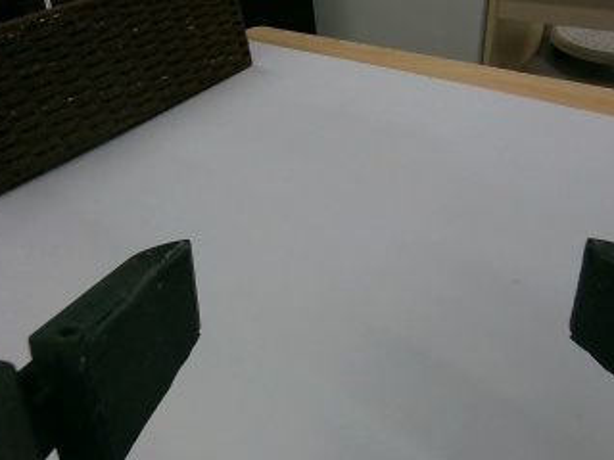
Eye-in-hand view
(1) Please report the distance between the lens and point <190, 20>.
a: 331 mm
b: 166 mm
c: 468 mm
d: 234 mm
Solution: c
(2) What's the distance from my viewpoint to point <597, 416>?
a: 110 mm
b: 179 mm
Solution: b
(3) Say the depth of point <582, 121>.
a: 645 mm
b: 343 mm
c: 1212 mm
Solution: b
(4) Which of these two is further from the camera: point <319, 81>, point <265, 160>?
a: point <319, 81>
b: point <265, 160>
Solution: a
